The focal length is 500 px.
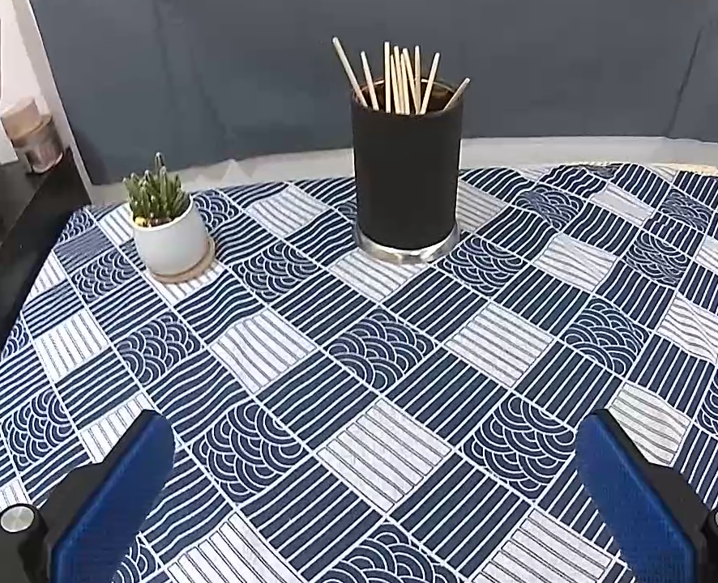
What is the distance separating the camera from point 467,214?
0.568 meters

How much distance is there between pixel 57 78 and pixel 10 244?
9.68 inches

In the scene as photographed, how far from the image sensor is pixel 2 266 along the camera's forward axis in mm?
480

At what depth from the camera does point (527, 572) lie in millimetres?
284

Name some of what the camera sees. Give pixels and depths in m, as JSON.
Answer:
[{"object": "bench", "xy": [536, 395], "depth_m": 0.389}, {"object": "holder", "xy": [408, 180], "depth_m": 0.455}]

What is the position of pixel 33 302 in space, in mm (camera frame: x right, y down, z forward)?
(-385, 16, 500)

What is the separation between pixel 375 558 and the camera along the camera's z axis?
30.2 centimetres

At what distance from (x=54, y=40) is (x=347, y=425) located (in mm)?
613

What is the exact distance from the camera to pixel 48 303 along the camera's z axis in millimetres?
499

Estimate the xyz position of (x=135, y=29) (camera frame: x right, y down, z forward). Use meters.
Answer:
(-0.289, -0.332, 0.529)

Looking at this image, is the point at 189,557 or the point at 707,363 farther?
the point at 707,363

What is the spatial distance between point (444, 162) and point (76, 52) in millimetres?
511

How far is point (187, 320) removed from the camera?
1.538 feet

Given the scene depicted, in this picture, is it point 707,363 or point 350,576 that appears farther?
point 707,363

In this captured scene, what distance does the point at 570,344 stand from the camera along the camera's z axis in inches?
16.64

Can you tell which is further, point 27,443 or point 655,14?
point 655,14

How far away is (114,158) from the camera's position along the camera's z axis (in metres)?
0.655

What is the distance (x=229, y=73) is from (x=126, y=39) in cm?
15.1
